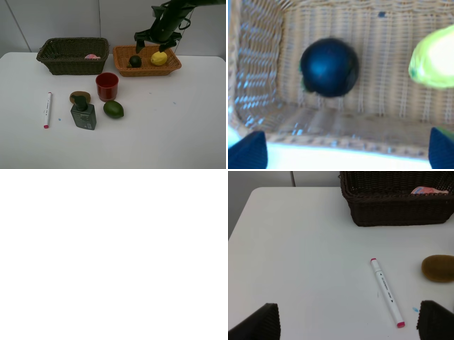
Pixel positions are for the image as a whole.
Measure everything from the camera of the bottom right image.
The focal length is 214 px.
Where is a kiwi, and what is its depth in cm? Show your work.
Location: (438, 268)
Endpoints: (437, 254), (437, 282)
Size in pixels = 282 - 254 = 28 px
True size ≈ 5.7 cm
Distance = focal length * true size / size in pixels = 214 * 5.7 / 28 = 43.6 cm
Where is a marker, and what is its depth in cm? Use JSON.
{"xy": [387, 292], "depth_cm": 40.4}
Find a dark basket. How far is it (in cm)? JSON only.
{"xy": [397, 210], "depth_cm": 50.4}
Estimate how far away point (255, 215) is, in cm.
58.5
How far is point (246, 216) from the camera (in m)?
0.583
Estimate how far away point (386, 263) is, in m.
0.471
